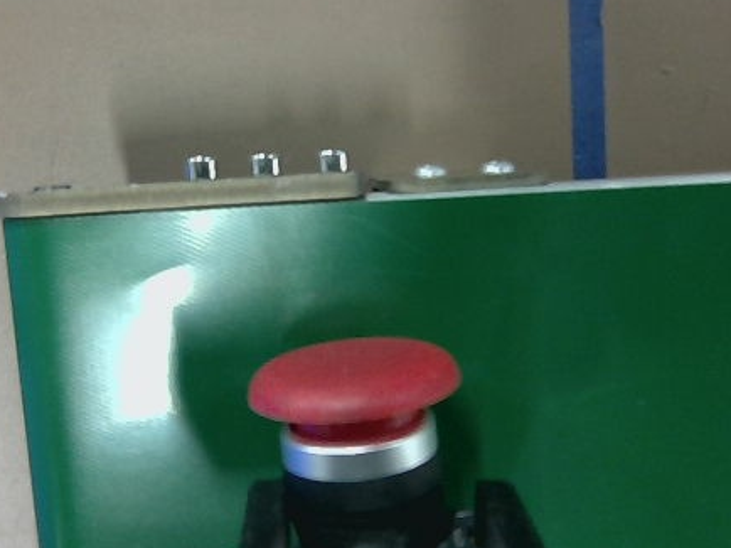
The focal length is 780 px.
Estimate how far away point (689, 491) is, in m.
0.174
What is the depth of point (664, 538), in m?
0.175
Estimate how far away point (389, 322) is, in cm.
16.9
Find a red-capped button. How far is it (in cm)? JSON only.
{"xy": [334, 385], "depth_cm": 15.2}
